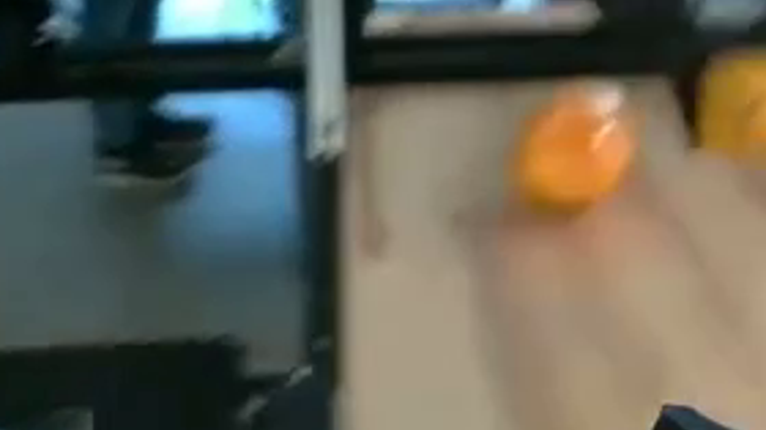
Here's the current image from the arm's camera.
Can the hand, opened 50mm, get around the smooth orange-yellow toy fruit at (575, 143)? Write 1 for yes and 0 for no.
0
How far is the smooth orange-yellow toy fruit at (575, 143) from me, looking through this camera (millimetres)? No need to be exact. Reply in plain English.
Along the camera's viewing axis, the smooth orange-yellow toy fruit at (575, 143) is 498mm out.
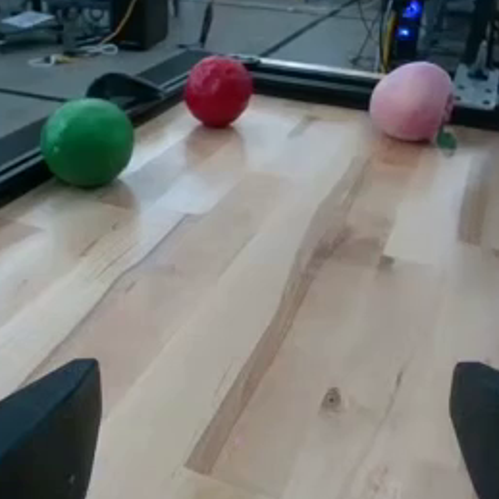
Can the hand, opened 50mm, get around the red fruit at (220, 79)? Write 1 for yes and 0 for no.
0
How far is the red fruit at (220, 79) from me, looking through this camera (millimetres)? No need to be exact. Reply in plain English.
Along the camera's viewing axis, the red fruit at (220, 79) is 604mm out.
